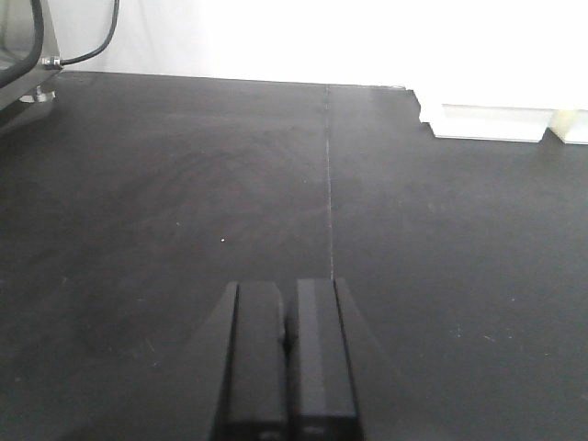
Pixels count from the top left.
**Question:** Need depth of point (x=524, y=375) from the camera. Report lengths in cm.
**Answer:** 28.2 centimetres

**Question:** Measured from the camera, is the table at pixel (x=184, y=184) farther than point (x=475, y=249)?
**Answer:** Yep

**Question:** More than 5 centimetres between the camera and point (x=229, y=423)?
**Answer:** Yep

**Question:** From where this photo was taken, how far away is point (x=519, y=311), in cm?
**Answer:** 32.8 centimetres

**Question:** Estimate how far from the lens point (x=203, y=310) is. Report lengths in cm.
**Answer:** 32.0 centimetres

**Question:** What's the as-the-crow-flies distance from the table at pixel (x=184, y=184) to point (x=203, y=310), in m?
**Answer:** 0.180 metres

